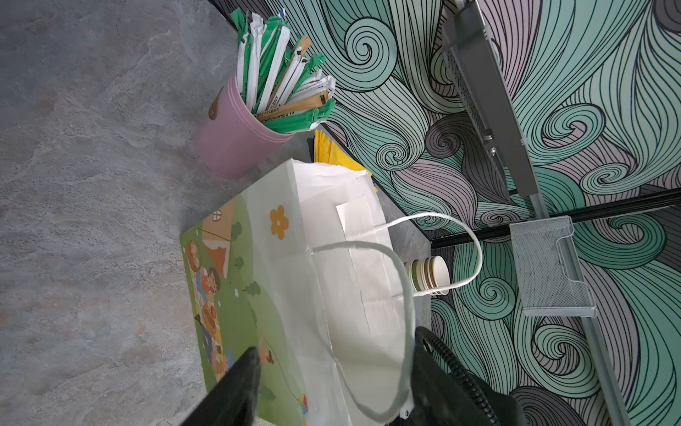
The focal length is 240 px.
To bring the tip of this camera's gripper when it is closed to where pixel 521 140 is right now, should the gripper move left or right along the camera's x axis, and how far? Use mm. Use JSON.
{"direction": "right", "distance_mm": 361}

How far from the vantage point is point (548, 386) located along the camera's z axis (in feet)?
2.11

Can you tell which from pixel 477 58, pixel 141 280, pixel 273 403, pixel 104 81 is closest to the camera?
pixel 273 403

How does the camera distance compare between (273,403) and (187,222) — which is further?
(187,222)

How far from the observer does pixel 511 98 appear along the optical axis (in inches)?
21.77

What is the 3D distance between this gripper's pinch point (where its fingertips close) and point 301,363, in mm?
115

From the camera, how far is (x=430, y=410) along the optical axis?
7.7cm

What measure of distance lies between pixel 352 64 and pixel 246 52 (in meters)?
0.36

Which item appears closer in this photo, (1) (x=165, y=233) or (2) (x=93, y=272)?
(2) (x=93, y=272)

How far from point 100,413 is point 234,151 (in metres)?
0.33

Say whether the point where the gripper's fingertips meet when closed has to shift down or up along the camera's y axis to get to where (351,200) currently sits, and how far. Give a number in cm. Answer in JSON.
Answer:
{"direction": "up", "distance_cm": 7.1}

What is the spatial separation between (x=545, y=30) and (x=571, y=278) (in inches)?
23.41

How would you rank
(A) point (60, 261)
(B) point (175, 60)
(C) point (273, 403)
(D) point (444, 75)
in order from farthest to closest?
1. (D) point (444, 75)
2. (B) point (175, 60)
3. (A) point (60, 261)
4. (C) point (273, 403)

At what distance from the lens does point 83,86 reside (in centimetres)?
31.2

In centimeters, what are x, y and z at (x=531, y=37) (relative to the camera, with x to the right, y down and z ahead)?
(38.0, -32.9, 46.1)

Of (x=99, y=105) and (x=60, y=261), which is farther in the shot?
(x=99, y=105)

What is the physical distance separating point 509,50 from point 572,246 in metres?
0.56

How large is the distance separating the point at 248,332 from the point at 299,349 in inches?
3.20

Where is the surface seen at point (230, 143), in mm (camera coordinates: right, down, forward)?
(-155, -104, 351)

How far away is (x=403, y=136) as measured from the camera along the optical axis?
27.49 inches

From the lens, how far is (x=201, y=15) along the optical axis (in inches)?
18.36

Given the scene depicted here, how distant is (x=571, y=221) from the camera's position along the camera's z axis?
700 millimetres

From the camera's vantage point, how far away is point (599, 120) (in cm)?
54.8

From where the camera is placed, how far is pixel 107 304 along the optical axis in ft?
0.92

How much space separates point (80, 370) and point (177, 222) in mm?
181

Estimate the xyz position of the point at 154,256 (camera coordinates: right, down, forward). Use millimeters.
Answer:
(-245, 47, 324)

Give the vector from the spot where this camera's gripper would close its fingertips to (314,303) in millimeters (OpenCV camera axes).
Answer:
(-14, 6, 80)
